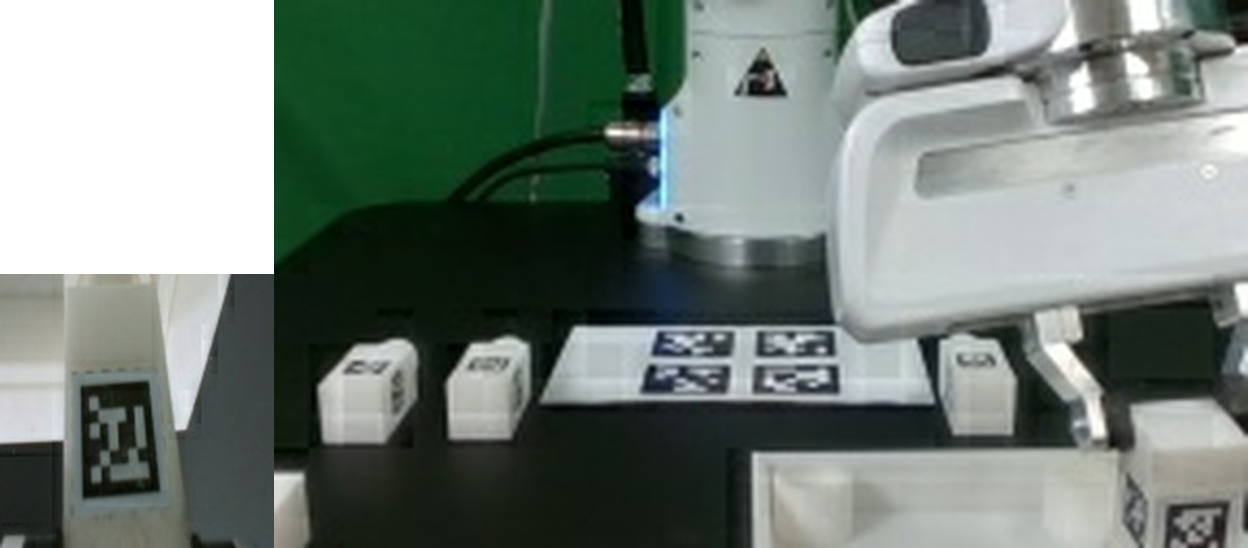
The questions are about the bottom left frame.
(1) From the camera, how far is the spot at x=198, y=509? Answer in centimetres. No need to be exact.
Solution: Around 27cm.
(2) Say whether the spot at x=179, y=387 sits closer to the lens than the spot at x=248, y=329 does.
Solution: yes
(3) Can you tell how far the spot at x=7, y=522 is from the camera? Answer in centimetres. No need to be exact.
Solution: I'd estimate 23cm.
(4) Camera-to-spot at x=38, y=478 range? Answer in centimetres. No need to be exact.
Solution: That's 22cm.
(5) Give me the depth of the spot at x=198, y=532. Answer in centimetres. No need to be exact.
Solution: That's 28cm.
